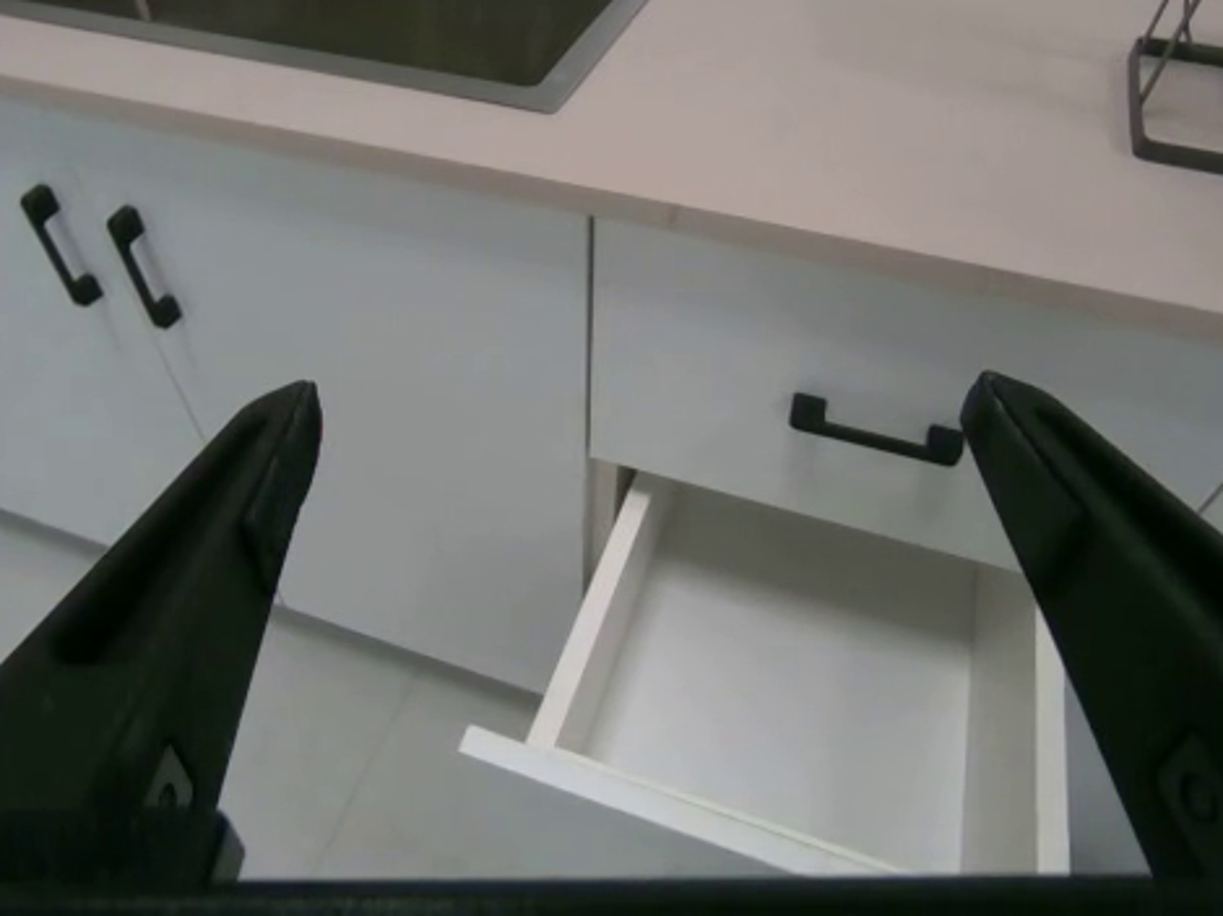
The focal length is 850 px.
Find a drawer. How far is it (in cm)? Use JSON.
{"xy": [802, 709], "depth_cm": 69.3}
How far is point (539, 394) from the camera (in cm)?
59.9
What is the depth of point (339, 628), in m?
1.068
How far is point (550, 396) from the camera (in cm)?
59.8
